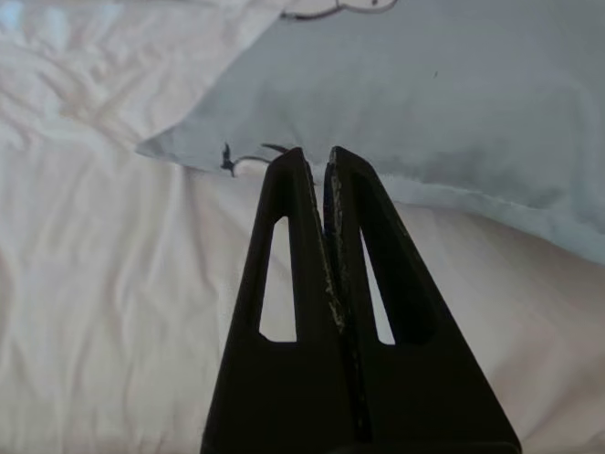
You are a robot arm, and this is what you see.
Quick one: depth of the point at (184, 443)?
Approximately 43.4 cm.
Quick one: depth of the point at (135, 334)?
Approximately 45.8 cm.
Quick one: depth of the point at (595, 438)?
Approximately 37.3 cm.
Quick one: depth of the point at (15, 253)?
Approximately 50.4 cm.
